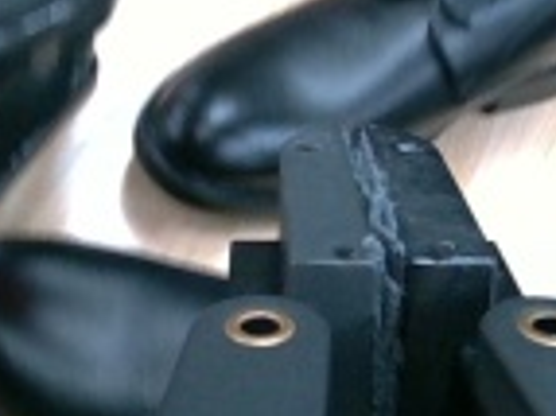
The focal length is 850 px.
Distance (the surface at (114,324), the surface at (157,13)) (millimetres): 201
the surface at (305,68) distance to camera (millimetres): 349
the surface at (157,13) depth value (millimetres): 420
straight-line distance the surface at (305,68) to the surface at (398,219) (millimetres): 268
the surface at (472,344) distance from viewpoint (millimetres): 82
